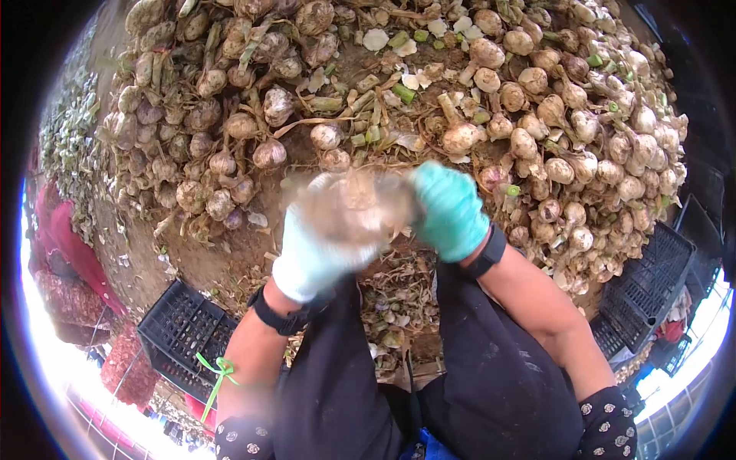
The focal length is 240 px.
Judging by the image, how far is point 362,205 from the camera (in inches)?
7.05

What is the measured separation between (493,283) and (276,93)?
1.224 ft

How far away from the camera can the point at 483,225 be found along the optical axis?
0.775 ft

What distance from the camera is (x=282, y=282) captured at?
18.7cm

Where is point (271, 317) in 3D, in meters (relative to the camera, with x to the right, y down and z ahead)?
(-0.105, 0.084, 0.197)

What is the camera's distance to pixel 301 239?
17.4 cm

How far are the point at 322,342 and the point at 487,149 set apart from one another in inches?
15.05

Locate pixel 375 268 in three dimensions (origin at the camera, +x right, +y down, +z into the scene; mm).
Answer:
(-13, 75, 457)

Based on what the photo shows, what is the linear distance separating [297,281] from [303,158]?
253 mm

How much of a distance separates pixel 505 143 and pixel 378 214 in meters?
0.315

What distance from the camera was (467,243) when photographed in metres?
0.223

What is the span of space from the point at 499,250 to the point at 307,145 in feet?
1.066

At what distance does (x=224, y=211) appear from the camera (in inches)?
12.86

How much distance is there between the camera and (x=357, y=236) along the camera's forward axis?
16.8 centimetres

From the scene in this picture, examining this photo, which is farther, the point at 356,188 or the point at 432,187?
the point at 432,187

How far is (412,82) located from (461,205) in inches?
8.96

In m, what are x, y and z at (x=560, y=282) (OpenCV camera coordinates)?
(0.458, 0.135, 0.462)

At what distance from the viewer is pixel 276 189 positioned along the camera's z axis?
37.7 centimetres

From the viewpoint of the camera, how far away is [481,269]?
0.796ft
